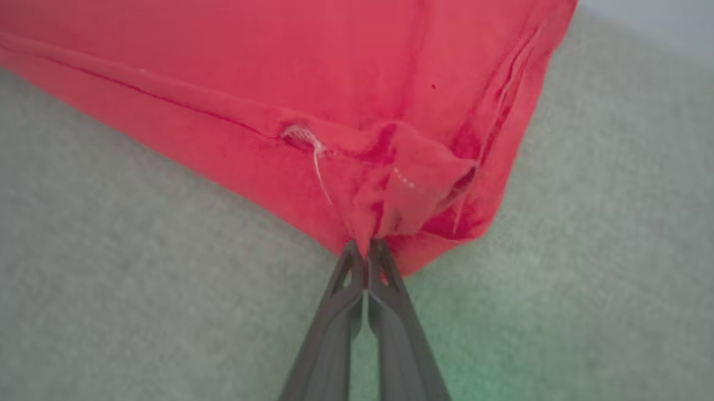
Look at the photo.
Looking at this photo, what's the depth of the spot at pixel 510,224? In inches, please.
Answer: about 5.1 inches
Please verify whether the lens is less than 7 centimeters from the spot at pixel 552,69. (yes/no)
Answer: no
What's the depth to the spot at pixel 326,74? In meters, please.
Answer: about 0.142 meters
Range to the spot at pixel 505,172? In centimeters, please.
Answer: about 13.3 centimeters
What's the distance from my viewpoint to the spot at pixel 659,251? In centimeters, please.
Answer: about 13.2 centimeters
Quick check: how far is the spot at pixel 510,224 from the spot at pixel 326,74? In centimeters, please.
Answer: about 10.9 centimeters
